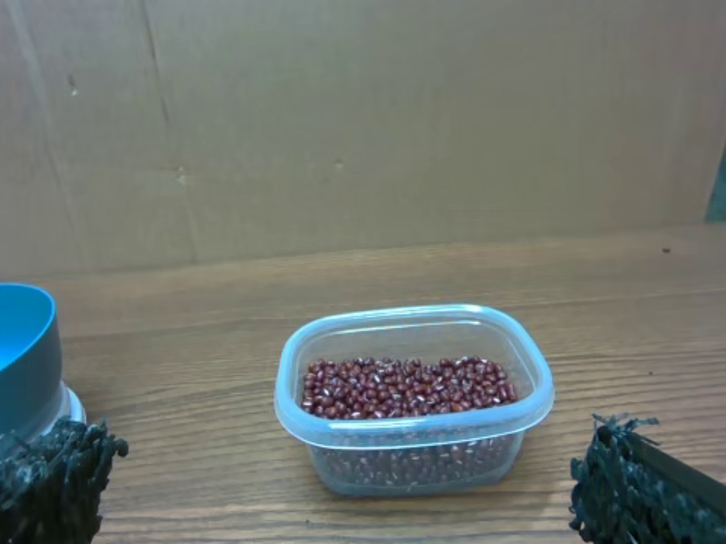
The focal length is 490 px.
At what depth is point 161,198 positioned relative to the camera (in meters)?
0.597

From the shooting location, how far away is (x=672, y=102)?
58.3cm

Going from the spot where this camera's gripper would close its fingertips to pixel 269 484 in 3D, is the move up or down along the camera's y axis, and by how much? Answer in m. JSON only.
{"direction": "down", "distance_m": 0.101}

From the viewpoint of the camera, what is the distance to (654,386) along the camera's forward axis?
14.55 inches

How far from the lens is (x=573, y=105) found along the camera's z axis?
57.7cm

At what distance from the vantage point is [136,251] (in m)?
0.623

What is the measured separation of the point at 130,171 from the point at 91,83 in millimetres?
103

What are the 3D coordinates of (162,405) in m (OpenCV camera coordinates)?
(-0.159, 0.106, 0.384)

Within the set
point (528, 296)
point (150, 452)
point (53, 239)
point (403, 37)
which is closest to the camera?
point (150, 452)

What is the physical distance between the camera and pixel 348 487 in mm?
293

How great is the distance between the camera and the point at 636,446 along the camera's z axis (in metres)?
0.082

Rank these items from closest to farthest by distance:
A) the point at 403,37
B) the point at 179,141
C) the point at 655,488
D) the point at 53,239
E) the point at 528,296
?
the point at 655,488
the point at 528,296
the point at 403,37
the point at 179,141
the point at 53,239

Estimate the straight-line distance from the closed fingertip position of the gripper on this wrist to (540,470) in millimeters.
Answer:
257

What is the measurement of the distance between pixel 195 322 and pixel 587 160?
1.630 feet

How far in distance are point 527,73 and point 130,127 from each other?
0.460 metres

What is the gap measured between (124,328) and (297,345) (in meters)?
0.263

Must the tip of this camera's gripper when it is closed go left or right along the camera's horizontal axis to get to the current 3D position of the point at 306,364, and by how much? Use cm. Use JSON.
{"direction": "left", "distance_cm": 3.6}

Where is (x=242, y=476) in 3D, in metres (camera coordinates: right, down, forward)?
(-0.079, 0.134, 0.318)

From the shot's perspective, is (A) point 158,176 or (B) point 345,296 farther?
(A) point 158,176

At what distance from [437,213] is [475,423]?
40.3 cm

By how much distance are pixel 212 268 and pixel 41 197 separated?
22.5cm

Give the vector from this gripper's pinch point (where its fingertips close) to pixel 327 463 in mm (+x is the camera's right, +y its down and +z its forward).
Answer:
(-18, 76, 188)

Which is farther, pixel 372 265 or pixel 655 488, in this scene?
pixel 372 265

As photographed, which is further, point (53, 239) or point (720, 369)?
point (53, 239)

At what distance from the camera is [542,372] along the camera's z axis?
0.283 metres

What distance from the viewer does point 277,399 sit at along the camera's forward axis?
28.1 cm

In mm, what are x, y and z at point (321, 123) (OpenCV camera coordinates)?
(-49, -174, 570)
